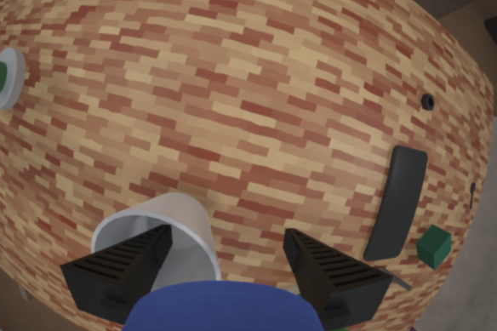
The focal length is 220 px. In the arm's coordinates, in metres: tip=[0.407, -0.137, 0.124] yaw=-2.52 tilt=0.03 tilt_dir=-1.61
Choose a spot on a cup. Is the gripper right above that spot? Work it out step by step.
Cup: pixel (184, 248)
Going straight down, the gripper lands at: (227, 207)
Gap right in the picture ≈ -0.043 m
Gap up in the picture ≈ -0.046 m
Picture right, in the arm's axes = (cos(yaw), sin(yaw)) = (cos(-2.52), sin(-2.52)) = (-0.813, -0.582)
Picture up, in the arm's axes = (-sin(yaw), cos(yaw)) = (0.582, -0.813)
Move = gap right × picture right + gap up × picture up = -0.043 × (-0.813, -0.582) + (-0.046) × (0.582, -0.813) = (0.008, 0.062) m
Goal = tip + move = (0.407, -0.137) + (0.008, 0.062) = (0.415, -0.075) m
Distance to move = √(0.008² + 0.062²) = 0.063 m
Lined up (within 0.02 m)? 0.063 ≥ 0.02, so no
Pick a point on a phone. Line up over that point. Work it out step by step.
Phone: pixel (397, 203)
Going straight down, the gripper lands at: (227, 207)
Gap right in the picture ≈ 0.199 m
Gap up in the picture ≈ -0.004 m
Picture right, in the arm's axes = (cos(yaw), sin(yaw)) = (cos(-2.52), sin(-2.52)) = (-0.813, -0.582)
Picture up, in the arm's axes = (-sin(yaw), cos(yaw)) = (0.582, -0.813)
Move = gap right × picture right + gap up × picture up = 0.199 × (-0.813, -0.582) + (-0.004) × (0.582, -0.813) = (-0.164, -0.113) m
Goal = tip + move = (0.407, -0.137) + (-0.164, -0.113) = (0.243, -0.250) m
Distance to move = √((-0.164)² + (-0.113)²) = 0.199 m
Lined up before moving (within 0.02 m)? 0.199 ≥ 0.02, so no
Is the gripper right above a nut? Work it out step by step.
Nut: pixel (430, 102)
Going straight down, the gripper lands at: (227, 207)
Gap right in the picture ≈ 0.256 m
Gap up in the picture ≈ 0.120 m
Picture right, in the arm's axes = (cos(yaw), sin(yaw)) = (cos(-2.52), sin(-2.52)) = (-0.813, -0.582)
Picture up, in the arm's axes = (-sin(yaw), cos(yaw)) = (0.582, -0.813)
Move = gap right × picture right + gap up × picture up = 0.256 × (-0.813, -0.582) + 0.120 × (0.582, -0.813) = (-0.138, -0.247) m
Goal = tip + move = (0.407, -0.137) + (-0.138, -0.247) = (0.269, -0.384) m
Distance to move = √((-0.138)² + (-0.247)²) = 0.283 m
Lined up (within 0.02 m)? 0.283 ≥ 0.02, so no
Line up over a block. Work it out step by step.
Block: pixel (433, 247)
Going straight down, the gripper lands at: (227, 207)
Gap right in the picture ≈ 0.281 m
Gap up in the picture ≈ -0.071 m
Picture right, in the arm's axes = (cos(yaw), sin(yaw)) = (cos(-2.52), sin(-2.52)) = (-0.813, -0.582)
Picture up, in the arm's axes = (-sin(yaw), cos(yaw)) = (0.582, -0.813)
Move = gap right × picture right + gap up × picture up = 0.281 × (-0.813, -0.582) + (-0.071) × (0.582, -0.813) = (-0.270, -0.106) m
Goal = tip + move = (0.407, -0.137) + (-0.270, -0.106) = (0.137, -0.243) m
Distance to move = √((-0.270)² + (-0.106)²) = 0.290 m
Lined up before moving (within 0.02 m)? 0.290 ≥ 0.02, so no
